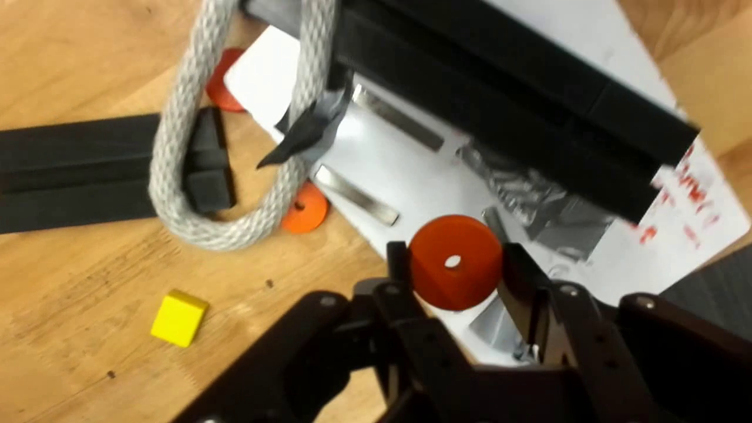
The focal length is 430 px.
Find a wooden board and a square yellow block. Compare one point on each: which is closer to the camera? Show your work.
Wooden board: at (92, 50), depth ~ 26.1 cm
Square yellow block: at (181, 309), depth ~ 29.5 cm
Compare the depths: 26.1 < 29.5
Answer: wooden board
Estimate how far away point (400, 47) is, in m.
0.231
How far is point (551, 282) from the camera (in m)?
0.133
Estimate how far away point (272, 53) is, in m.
0.246
